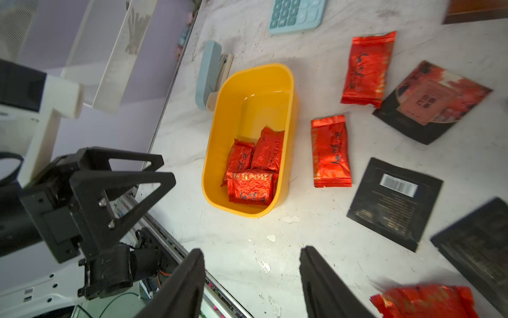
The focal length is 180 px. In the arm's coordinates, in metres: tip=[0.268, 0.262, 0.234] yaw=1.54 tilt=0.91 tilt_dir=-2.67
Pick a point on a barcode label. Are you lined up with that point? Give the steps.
Barcode label: pixel (392, 182)
Going straight down, the gripper lands at: (327, 230)
Error right in the picture ≈ 0.090 m
Error up in the picture ≈ 0.060 m
Picture right, in the arm's axes = (cos(yaw), sin(yaw)) = (cos(1.54), sin(1.54)) = (0.031, 1.000)
Picture up, in the arm's axes = (-sin(yaw), cos(yaw)) = (-1.000, 0.031)
Move = error right · picture right + error up · picture up = 0.090 · (0.031, 1.000) + 0.060 · (-1.000, 0.031) = (-0.057, 0.092) m
New position = tip + move = (0.268, 0.262) + (-0.057, 0.092) = (0.211, 0.354) m
Distance to move = √((-0.057)² + 0.092²) = 0.108 m
Lined up (within 0.02 m)? 0.108 ≥ 0.02, so no
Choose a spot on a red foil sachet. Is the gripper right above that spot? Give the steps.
Red foil sachet: pixel (371, 49)
Going straight down, the gripper lands at: (327, 230)
Error right in the picture ≈ 0.094 m
Error up in the picture ≈ 0.235 m
Picture right, in the arm's axes = (cos(yaw), sin(yaw)) = (cos(1.54), sin(1.54)) = (0.031, 1.000)
Picture up, in the arm's axes = (-sin(yaw), cos(yaw)) = (-1.000, 0.031)
Move = error right · picture right + error up · picture up = 0.094 · (0.031, 1.000) + 0.235 · (-1.000, 0.031) = (-0.232, 0.101) m
New position = tip + move = (0.268, 0.262) + (-0.232, 0.101) = (0.036, 0.363) m
Distance to move = √((-0.232)² + 0.101²) = 0.253 m
Lined up (within 0.02 m)? 0.253 ≥ 0.02, so no
